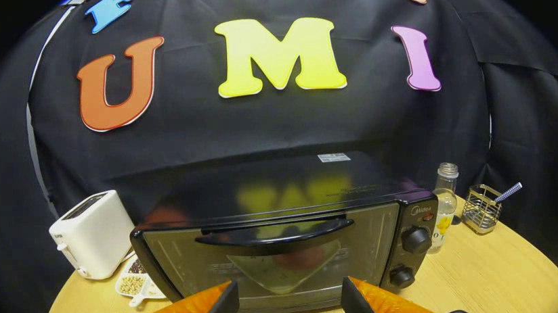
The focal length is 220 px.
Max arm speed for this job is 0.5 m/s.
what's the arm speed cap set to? 0.5 m/s
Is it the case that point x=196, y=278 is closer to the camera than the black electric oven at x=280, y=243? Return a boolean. False
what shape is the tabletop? It looks rounded, with a curved edge.
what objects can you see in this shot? A toaster oven, a white toaster, a clear bottle, a mesh holder with something in it, a sectioned tray and colored letters on a black backdrop.
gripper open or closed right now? Open
